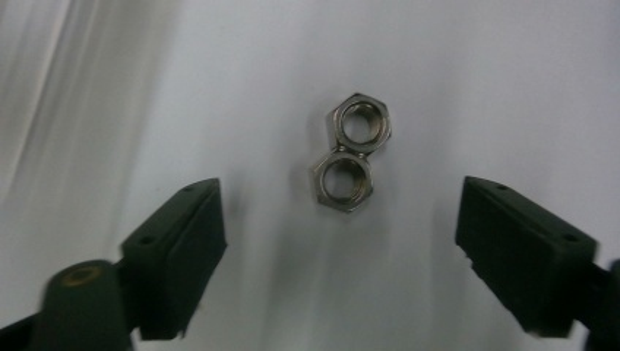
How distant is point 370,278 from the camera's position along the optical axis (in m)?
0.12

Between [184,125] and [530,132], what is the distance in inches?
5.56

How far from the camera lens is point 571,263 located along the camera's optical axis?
62mm

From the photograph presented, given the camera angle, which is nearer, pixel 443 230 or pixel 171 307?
pixel 171 307

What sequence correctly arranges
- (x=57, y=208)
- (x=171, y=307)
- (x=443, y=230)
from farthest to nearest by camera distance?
(x=443, y=230) → (x=57, y=208) → (x=171, y=307)

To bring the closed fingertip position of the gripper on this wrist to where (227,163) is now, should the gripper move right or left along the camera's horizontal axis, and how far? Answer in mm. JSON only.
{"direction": "left", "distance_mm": 41}

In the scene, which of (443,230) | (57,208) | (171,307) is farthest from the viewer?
(443,230)

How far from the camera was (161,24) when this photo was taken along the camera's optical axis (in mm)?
114

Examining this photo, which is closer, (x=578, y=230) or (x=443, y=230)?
(x=578, y=230)

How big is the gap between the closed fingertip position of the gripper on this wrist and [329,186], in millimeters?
9

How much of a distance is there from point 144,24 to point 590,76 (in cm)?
18.6

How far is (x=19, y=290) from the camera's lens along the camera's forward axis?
10.6 cm

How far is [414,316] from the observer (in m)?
0.13

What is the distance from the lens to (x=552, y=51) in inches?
5.37

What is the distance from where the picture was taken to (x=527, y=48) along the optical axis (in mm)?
135

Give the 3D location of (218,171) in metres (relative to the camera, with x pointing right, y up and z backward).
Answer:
(-0.033, 0.001, -0.116)

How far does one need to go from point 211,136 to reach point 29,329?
0.07 metres

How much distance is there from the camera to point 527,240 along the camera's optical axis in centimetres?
6.9

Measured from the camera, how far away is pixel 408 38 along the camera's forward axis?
12.7 cm

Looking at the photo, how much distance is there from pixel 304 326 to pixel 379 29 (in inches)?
4.70

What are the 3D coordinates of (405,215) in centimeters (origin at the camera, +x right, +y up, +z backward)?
(3.9, -1.6, -12.6)

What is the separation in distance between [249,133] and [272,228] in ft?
0.12

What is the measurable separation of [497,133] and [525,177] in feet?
0.07

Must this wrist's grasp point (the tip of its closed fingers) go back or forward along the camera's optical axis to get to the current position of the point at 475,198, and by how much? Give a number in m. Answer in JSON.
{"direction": "back", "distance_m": 0.025}

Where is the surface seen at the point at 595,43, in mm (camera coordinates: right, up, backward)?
(127, 58, -139)

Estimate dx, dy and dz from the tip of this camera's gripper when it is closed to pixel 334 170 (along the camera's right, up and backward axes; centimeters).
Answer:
(-0.1, 0.8, -0.8)

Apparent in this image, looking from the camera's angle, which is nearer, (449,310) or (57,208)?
(57,208)
